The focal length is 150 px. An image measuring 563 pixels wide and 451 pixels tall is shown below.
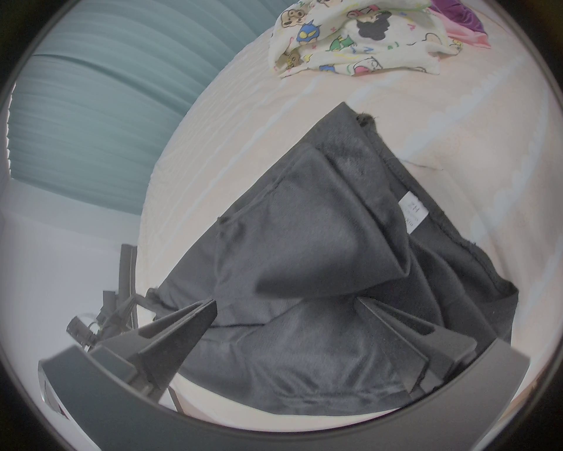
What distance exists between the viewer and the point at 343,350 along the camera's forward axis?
0.078 meters

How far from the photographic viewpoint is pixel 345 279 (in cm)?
9.0

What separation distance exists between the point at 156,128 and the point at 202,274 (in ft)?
5.422

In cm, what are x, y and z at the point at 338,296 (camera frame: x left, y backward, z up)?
(-3.8, -9.3, -4.8)

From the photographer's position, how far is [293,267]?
4.28 inches

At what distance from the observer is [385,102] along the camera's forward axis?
0.322 feet

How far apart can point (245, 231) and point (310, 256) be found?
0.077m

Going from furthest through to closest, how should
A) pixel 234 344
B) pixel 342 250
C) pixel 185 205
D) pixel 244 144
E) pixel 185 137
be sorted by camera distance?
pixel 185 137, pixel 185 205, pixel 244 144, pixel 234 344, pixel 342 250

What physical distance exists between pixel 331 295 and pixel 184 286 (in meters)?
0.249

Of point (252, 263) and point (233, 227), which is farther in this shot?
point (233, 227)

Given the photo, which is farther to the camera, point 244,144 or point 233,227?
point 244,144

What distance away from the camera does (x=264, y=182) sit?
0.154m

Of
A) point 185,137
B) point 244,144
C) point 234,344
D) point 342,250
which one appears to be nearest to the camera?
point 342,250

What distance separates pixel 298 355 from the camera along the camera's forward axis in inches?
3.64

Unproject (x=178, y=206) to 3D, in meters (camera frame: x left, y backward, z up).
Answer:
(0.255, -0.329, 0.047)

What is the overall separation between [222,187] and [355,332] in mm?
230

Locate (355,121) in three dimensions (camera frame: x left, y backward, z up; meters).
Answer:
(-0.059, -0.099, 0.082)

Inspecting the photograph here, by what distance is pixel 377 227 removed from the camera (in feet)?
0.274

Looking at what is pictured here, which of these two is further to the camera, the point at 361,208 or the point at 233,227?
the point at 233,227

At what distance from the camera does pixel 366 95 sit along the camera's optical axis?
0.110 metres

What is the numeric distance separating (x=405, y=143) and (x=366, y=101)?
62mm

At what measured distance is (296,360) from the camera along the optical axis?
9.2 centimetres
